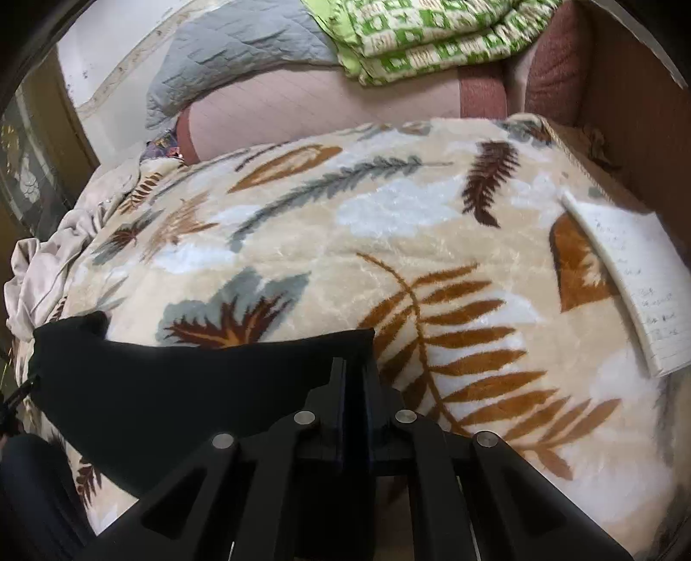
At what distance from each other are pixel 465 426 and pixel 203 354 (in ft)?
0.499

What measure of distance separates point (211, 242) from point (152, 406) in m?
0.182

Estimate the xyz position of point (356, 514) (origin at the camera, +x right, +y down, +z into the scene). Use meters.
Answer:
(0.002, 0.097, 0.091)

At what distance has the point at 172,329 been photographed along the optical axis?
19.0 cm

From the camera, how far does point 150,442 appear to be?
110 mm

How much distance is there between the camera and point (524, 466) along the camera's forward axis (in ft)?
0.163

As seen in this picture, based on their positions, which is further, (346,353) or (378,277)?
(378,277)

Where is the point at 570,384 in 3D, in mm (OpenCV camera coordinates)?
(122, 48, 105)

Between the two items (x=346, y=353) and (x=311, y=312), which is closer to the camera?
(x=346, y=353)

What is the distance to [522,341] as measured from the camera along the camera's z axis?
0.423 ft

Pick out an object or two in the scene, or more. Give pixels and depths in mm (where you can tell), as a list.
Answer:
- green-patterned folded cloth [432, 34]
- pants [172, 380]: 133 mm
- blanket [388, 225]: 206 mm
- grey quilted pillow [242, 56]

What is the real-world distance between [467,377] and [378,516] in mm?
83

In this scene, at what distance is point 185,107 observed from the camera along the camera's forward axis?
18.04 inches

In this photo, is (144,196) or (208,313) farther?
(144,196)

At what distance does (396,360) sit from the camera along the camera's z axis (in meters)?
0.140

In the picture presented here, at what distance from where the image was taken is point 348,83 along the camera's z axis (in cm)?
36.8

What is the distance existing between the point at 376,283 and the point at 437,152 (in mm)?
215

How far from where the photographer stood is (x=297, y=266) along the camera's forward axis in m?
0.199
